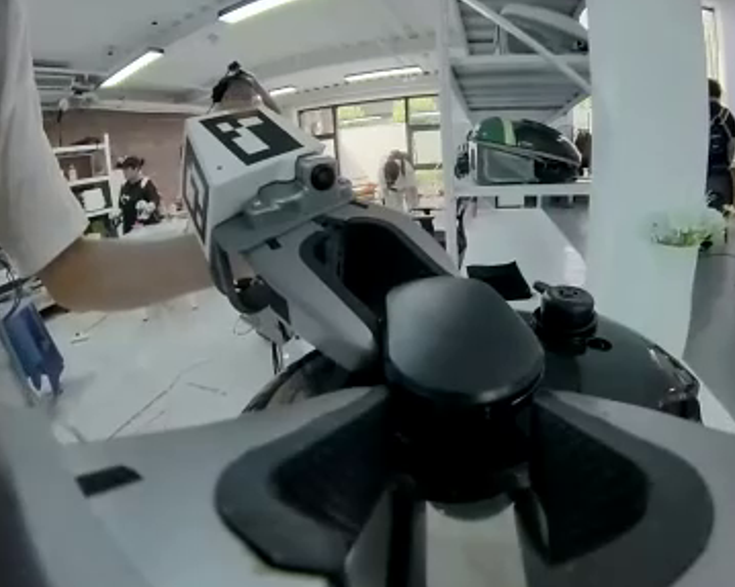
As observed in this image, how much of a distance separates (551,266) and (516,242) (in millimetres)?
461

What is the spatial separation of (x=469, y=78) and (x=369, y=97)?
4.417 m

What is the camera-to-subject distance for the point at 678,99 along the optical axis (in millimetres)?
369

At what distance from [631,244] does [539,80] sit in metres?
0.811

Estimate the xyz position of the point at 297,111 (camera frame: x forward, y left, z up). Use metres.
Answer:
(5.167, 1.415, 3.193)

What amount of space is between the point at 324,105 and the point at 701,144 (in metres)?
5.640

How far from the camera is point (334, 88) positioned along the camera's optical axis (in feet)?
15.582

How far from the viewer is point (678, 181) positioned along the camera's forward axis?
0.442 metres

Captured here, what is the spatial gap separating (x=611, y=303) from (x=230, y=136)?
2.800ft

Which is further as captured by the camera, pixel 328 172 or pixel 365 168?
pixel 365 168

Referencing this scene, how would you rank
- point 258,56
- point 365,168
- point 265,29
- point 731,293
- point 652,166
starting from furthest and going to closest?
point 365,168
point 258,56
point 265,29
point 731,293
point 652,166

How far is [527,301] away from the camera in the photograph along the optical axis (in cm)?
103.0

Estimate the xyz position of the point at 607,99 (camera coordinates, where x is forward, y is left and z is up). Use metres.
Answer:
(0.496, -0.552, 0.466)

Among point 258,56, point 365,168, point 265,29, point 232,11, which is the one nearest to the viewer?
point 232,11

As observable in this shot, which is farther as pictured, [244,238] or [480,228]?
[480,228]

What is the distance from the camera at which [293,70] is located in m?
4.142

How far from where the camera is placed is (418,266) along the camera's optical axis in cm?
19.2

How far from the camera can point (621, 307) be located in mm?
629

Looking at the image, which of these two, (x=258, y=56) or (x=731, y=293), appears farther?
(x=258, y=56)

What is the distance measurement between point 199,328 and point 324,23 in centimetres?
357.7

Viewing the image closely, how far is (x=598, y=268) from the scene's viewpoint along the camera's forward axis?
0.675 metres

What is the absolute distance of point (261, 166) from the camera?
0.586 ft

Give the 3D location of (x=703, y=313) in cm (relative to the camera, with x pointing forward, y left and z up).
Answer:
(112.3, -188.3, -21.4)
